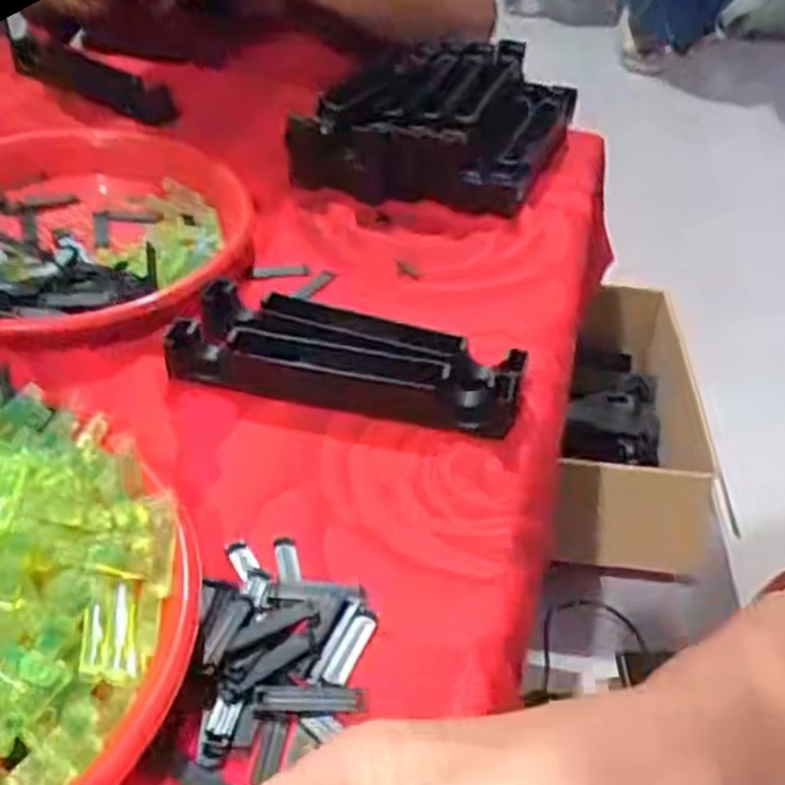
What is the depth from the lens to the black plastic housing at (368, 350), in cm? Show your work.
Edge pixels: (168, 329), (520, 402)
Real span parallel to the image plane ≈ 20.6 cm
Span in the image = √((520 - 168)² + (402 - 329)²) = 359 px
Focal length ≈ 890 px
Depth = focal length · real span / span in the image = 890 · 20.6 / 359 = 51.1 cm
